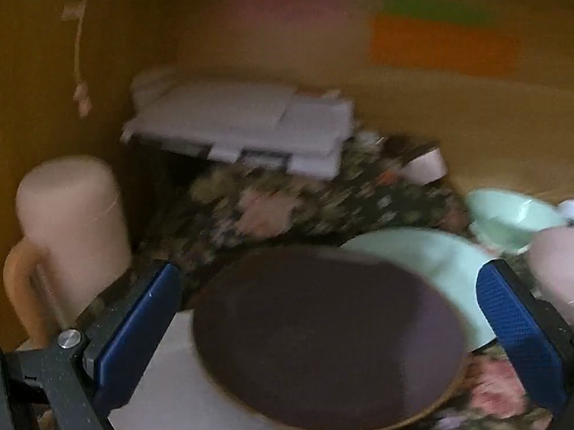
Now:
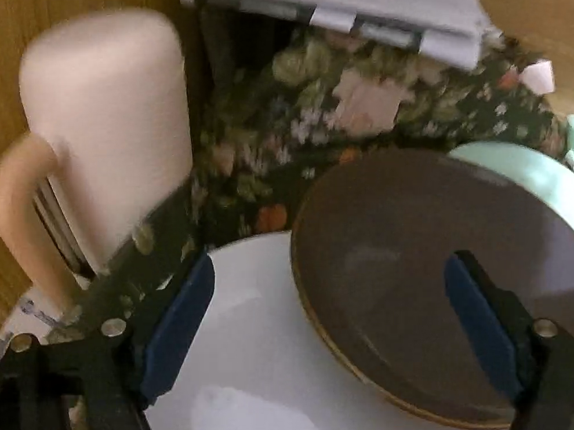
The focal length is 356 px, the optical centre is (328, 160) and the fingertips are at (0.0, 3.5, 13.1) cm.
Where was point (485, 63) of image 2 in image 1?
[361, 167]
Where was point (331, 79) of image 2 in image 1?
[235, 196]
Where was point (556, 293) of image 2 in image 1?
[422, 350]
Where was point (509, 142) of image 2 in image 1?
[403, 226]
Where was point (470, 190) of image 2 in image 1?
[342, 273]
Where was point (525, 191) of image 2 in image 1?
[399, 269]
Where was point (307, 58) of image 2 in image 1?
[214, 182]
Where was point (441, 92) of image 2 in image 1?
[324, 197]
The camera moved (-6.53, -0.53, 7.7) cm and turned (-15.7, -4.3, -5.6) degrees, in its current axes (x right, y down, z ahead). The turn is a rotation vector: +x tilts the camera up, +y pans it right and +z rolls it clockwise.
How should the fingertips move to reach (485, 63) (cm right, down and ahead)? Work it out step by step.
Match in image 1: (361, 167)
Lens distortion: too large to triangulate
Depth by eye ≈ 26.2 cm
Right of the camera ≈ 12.7 cm
Down from the camera ≈ -7.9 cm
Offset = (right, down, depth) − fingertips = (12.7, -7.9, 26.2) − (0.0, 3.5, 13.1) = (12.7, -11.4, 13.1) cm
If I closed now, would that point be between the fingertips? no
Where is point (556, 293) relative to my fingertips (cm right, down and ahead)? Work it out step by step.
Match in image 1: (422, 350)
Lens distortion: too large to triangulate
Depth by eye ≈ 17.2 cm
Right of the camera ≈ 13.8 cm
Down from the camera ≈ 8.1 cm
Offset = (right, down, depth) − fingertips = (13.8, 8.1, 17.2) − (0.0, 3.5, 13.1) = (13.8, 4.6, 4.1) cm
If I closed now, would that point be between the fingertips? no
